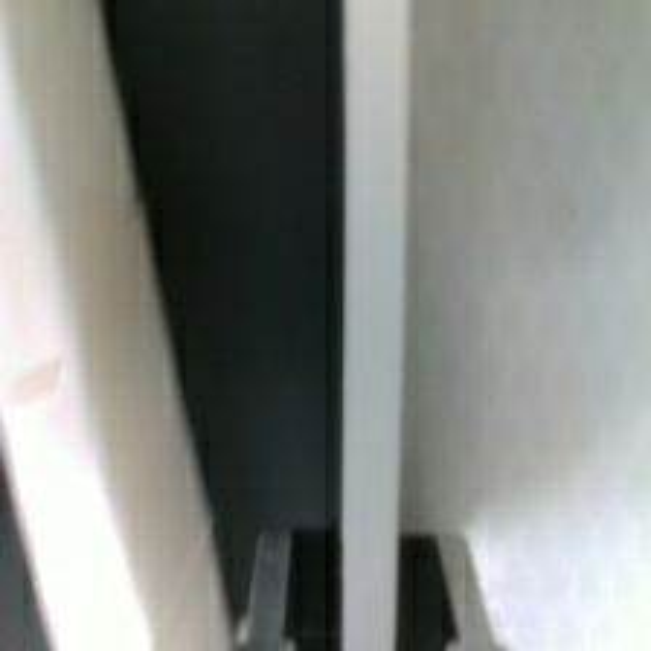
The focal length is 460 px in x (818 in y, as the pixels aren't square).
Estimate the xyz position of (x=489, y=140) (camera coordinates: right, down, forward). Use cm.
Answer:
(2.6, -1.6, 7.4)

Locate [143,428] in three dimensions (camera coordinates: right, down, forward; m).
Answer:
(-0.040, 0.013, 0.099)

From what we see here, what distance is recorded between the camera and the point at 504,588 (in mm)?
83

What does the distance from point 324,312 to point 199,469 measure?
0.129ft

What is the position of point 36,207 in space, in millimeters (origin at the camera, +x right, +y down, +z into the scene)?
(-53, -12, 84)

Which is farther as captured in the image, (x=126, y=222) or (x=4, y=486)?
(x=4, y=486)

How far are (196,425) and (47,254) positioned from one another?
42mm

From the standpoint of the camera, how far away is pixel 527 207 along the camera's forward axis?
7.5 centimetres

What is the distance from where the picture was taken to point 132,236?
0.104 meters

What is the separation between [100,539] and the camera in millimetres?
91

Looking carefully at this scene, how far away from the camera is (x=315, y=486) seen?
4.43 inches

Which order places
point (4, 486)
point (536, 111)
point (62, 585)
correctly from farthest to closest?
point (4, 486), point (62, 585), point (536, 111)

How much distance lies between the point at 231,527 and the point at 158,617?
2.5 centimetres

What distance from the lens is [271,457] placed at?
4.46 inches

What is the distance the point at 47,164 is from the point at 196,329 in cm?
3.7

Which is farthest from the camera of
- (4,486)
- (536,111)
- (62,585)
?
(4,486)

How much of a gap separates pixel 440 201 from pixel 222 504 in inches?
2.82

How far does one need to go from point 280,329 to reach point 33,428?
5.1cm

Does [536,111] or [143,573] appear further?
[143,573]

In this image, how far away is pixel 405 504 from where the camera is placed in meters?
0.084

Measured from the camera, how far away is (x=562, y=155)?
7.3cm

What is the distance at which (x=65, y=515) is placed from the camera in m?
0.091

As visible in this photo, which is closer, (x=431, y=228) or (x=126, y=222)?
(x=431, y=228)
